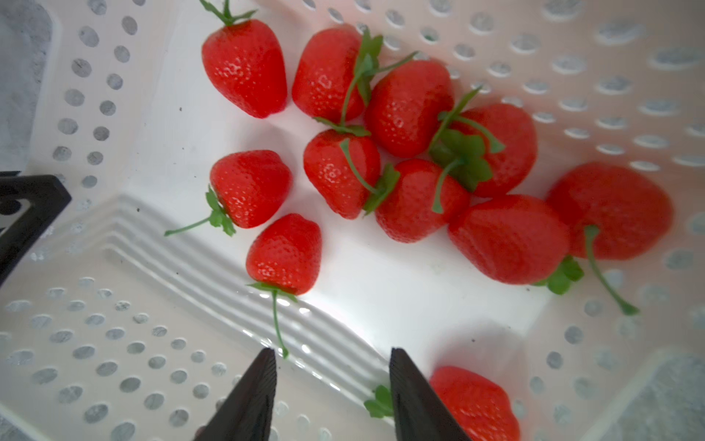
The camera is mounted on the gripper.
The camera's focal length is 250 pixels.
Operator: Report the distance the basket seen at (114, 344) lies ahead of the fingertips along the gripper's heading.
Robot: 1.7 in
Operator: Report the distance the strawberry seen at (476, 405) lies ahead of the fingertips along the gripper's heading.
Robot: 0.8 in
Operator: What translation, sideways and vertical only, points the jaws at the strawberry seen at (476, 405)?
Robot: 3.1 in right, 2.5 in down
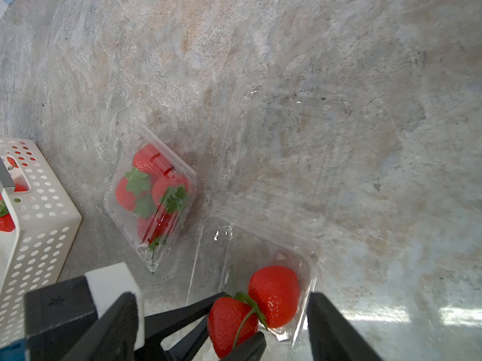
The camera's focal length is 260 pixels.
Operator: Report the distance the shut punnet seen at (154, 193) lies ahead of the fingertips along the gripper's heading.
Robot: 5.6 in
